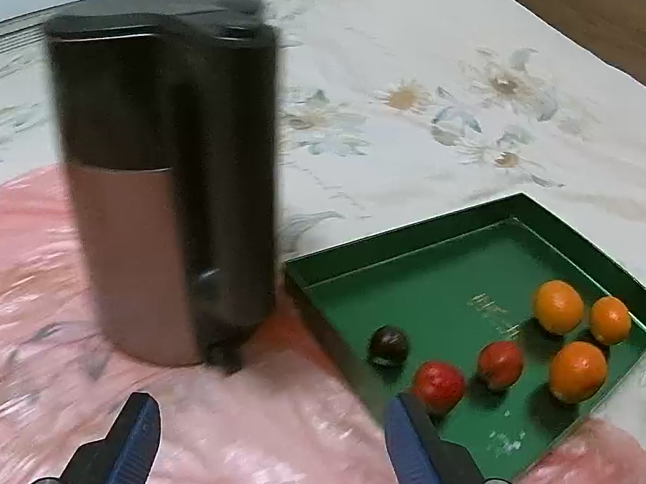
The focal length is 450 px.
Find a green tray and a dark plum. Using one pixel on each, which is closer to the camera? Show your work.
Green tray: at (419, 249), depth ≈ 39.7 cm
Dark plum: at (388, 345), depth ≈ 28.8 cm
Comparison: 28.8 < 39.7
Answer: dark plum
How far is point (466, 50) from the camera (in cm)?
66.6
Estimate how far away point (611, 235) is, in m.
0.409
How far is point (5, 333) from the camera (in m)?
0.312
